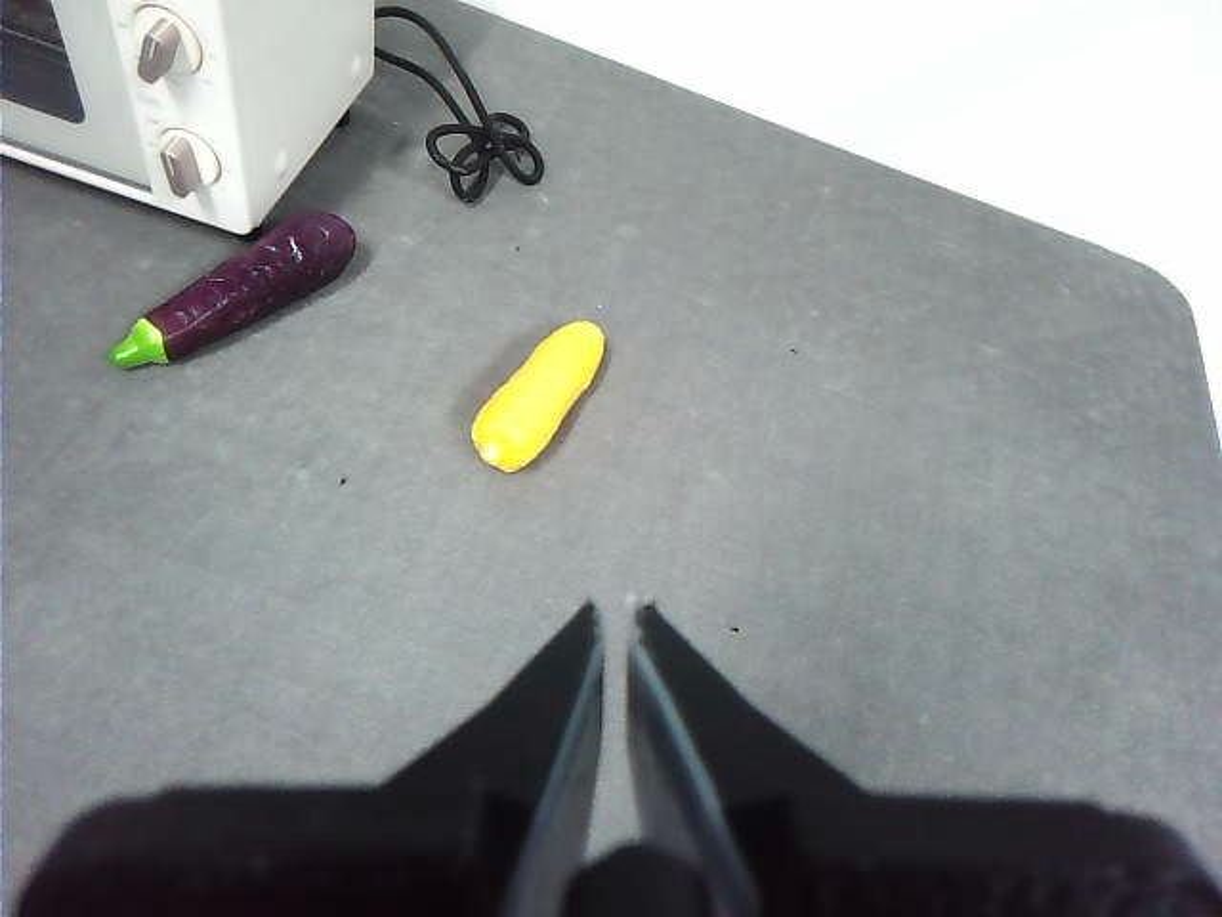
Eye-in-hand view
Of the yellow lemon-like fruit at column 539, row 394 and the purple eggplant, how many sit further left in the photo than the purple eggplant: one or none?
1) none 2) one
1) none
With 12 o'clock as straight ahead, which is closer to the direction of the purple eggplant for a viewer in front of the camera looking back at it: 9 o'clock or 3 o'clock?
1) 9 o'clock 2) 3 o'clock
2) 3 o'clock
